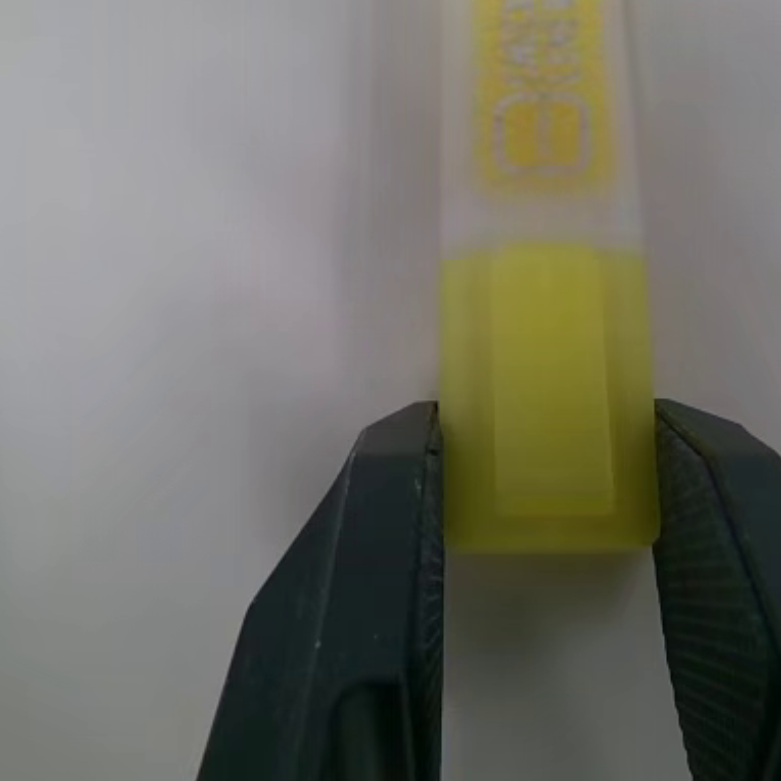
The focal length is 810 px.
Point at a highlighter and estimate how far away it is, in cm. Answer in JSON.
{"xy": [546, 277], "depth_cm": 8.8}
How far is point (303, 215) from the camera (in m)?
0.111
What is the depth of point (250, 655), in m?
0.061
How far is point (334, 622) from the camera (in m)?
0.062
